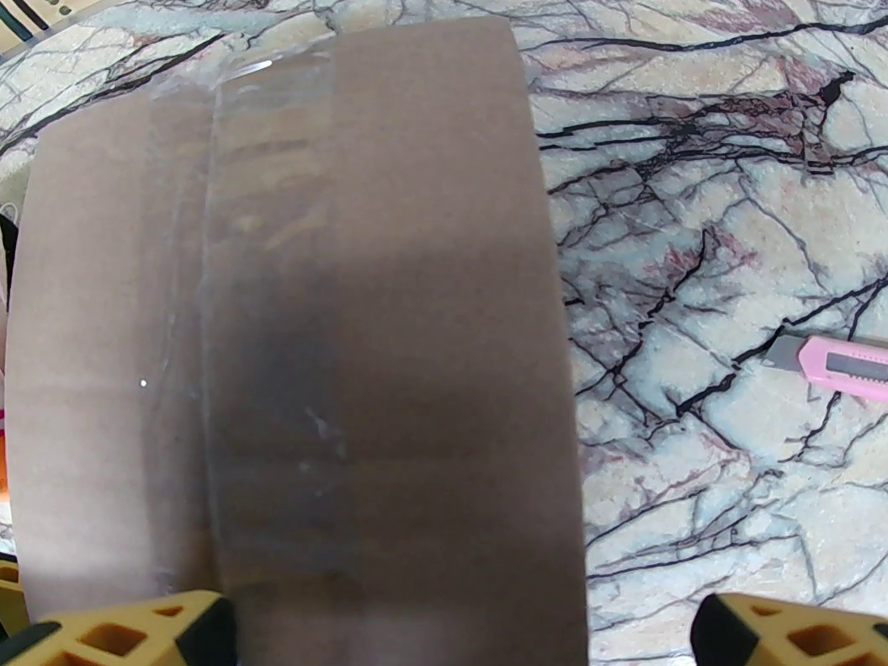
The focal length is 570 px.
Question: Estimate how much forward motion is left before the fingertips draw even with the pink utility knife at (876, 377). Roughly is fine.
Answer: 14 cm

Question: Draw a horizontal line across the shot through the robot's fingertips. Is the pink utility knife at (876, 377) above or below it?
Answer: above

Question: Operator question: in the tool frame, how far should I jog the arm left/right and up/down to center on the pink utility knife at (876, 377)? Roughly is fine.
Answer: right by 22 cm, down by 6 cm

